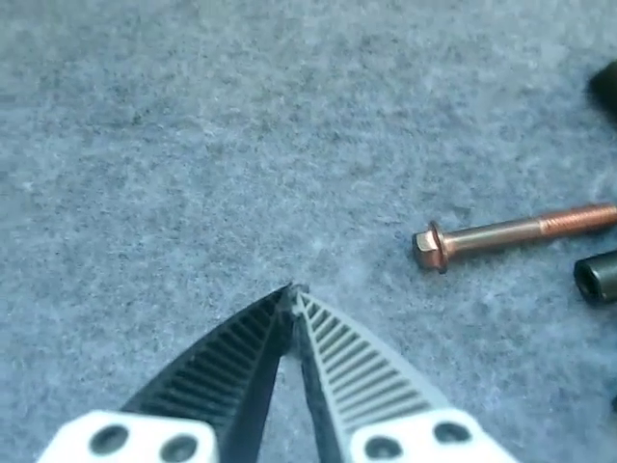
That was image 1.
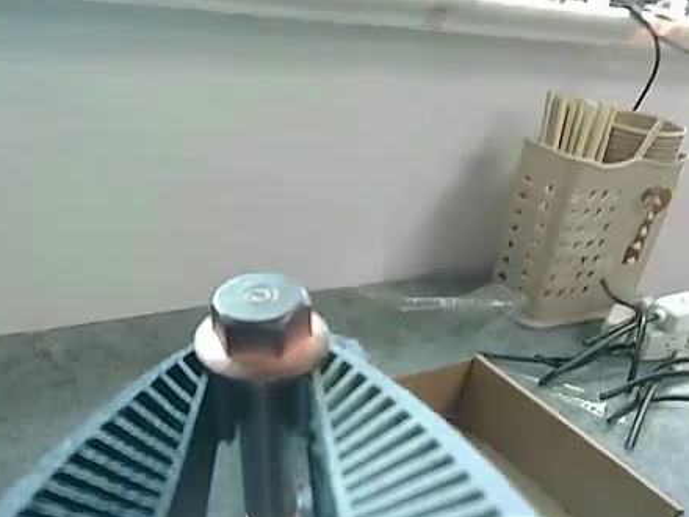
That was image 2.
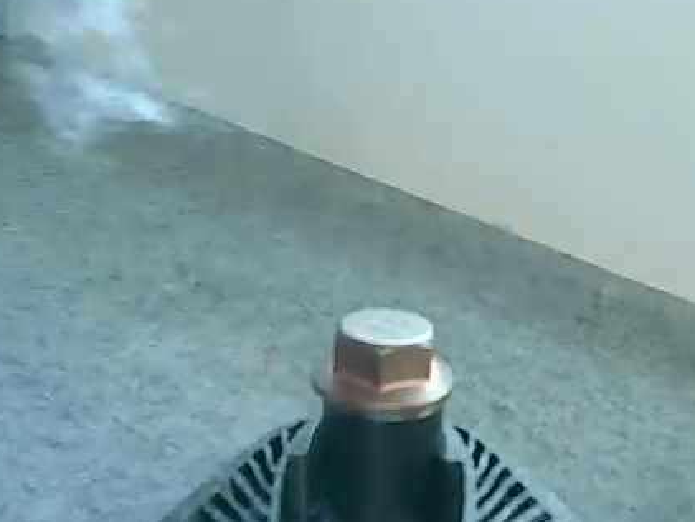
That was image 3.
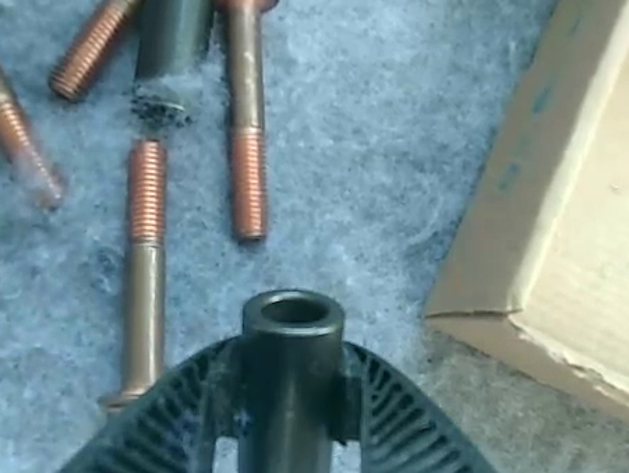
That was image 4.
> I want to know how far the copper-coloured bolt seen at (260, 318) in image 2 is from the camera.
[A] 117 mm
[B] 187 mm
A
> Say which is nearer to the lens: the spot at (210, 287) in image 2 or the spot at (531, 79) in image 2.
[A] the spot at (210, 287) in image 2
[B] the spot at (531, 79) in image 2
A
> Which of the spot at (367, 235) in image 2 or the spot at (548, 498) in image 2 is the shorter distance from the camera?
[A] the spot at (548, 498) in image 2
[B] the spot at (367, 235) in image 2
A
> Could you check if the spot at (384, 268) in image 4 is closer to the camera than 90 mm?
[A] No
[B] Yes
A
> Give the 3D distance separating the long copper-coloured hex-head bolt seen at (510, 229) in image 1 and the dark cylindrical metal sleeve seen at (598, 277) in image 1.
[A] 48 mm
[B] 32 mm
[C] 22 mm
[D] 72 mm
B
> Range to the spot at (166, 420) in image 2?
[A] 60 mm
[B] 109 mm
B
